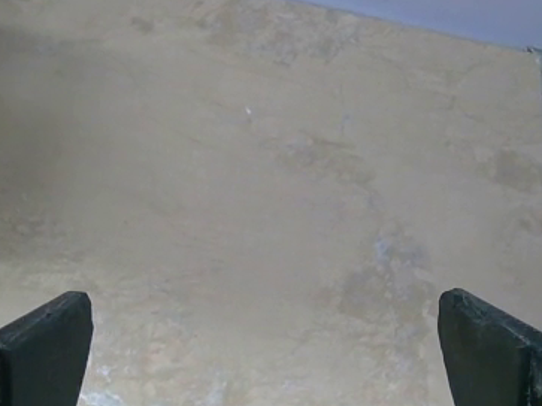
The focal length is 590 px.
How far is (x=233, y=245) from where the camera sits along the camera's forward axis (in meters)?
0.481

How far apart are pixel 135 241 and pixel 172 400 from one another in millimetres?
130

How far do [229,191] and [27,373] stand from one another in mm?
397

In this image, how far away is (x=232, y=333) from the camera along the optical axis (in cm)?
44.8

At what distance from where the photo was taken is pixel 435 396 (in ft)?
1.462

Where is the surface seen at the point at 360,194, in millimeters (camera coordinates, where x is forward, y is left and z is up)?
(518, -79, 7)

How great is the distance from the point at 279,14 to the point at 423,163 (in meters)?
0.209

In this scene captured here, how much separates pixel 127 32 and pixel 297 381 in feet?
1.177

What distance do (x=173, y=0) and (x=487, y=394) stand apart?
1.799 feet

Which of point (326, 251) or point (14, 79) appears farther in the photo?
point (14, 79)

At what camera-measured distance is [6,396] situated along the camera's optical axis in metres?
0.100

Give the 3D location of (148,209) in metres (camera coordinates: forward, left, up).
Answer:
(0.486, 0.101, -0.006)

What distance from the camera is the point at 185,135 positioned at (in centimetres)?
52.3

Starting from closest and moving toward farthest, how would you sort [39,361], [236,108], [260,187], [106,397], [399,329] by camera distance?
[39,361] < [106,397] < [399,329] < [260,187] < [236,108]

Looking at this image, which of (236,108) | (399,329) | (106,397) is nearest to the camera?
(106,397)

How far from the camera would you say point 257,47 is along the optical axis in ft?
1.895

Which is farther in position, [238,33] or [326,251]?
[238,33]

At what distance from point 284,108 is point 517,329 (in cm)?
45.5

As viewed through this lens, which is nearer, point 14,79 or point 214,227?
point 214,227

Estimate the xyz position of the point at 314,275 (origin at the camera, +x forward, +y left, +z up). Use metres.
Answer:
(0.478, -0.035, -0.059)

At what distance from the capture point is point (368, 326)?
46.4 cm

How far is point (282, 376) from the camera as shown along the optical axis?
0.438 meters

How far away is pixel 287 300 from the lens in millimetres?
466
